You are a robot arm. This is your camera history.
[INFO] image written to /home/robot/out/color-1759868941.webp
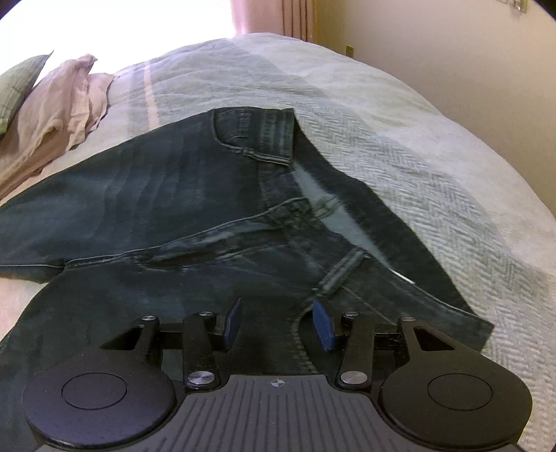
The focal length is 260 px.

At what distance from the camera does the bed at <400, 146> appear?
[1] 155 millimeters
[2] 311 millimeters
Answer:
[2]
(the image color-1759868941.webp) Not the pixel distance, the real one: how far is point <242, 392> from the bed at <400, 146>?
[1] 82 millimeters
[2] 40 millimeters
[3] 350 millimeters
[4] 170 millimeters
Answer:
[3]
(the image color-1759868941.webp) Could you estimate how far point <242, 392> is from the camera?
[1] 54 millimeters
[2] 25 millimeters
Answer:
[1]
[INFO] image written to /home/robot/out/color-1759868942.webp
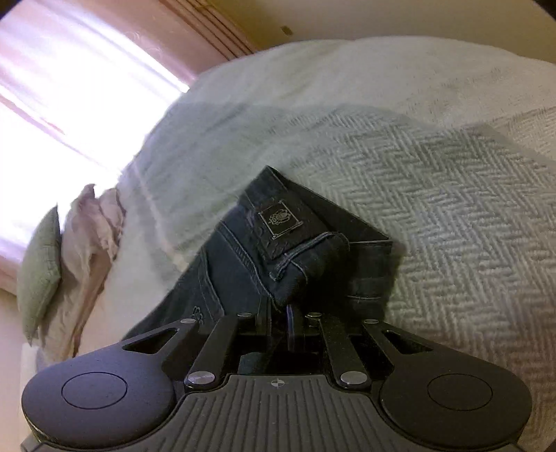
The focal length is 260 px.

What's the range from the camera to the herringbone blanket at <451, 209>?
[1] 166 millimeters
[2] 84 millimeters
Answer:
[1]
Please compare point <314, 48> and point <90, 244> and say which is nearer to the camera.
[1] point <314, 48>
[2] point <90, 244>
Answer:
[1]
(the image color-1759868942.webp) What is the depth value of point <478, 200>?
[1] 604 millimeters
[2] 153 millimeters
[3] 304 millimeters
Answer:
[2]
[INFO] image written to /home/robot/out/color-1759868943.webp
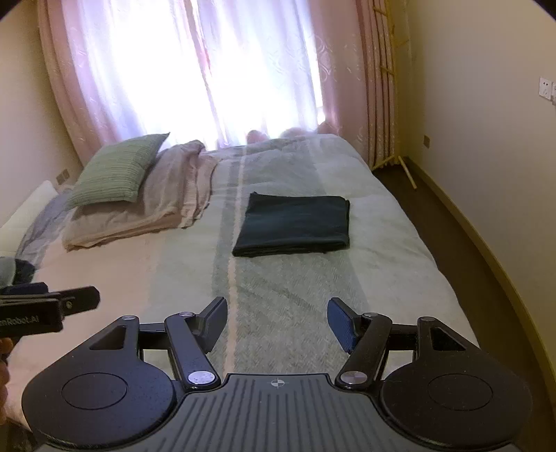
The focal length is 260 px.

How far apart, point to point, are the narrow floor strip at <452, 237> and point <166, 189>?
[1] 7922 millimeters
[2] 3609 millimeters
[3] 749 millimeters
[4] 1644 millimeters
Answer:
[4]
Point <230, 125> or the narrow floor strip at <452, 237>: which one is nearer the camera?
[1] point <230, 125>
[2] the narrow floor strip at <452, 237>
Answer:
[2]
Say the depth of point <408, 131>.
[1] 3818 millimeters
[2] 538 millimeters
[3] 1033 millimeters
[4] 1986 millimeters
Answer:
[4]
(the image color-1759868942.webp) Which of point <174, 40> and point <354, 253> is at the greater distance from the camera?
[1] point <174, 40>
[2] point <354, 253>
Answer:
[1]
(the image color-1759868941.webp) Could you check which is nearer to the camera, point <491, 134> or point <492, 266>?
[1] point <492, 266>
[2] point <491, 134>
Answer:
[1]
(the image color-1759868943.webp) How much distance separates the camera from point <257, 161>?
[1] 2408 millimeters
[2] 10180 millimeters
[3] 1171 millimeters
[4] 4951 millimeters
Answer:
[3]
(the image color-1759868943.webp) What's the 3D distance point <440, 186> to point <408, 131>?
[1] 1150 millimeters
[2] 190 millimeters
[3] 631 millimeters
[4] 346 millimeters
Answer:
[3]
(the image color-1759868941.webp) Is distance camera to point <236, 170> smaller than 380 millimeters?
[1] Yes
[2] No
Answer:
[1]
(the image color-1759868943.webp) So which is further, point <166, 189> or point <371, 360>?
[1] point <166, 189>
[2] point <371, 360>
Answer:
[1]
